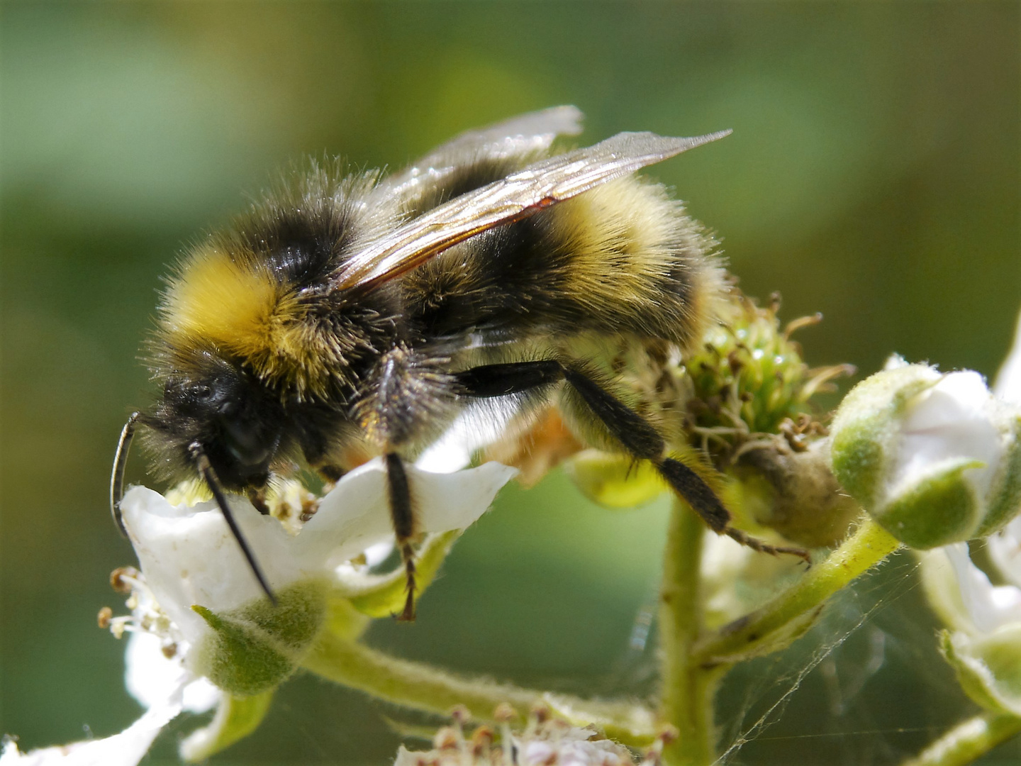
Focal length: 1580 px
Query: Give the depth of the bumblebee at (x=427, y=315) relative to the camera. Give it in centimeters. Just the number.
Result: 4.1
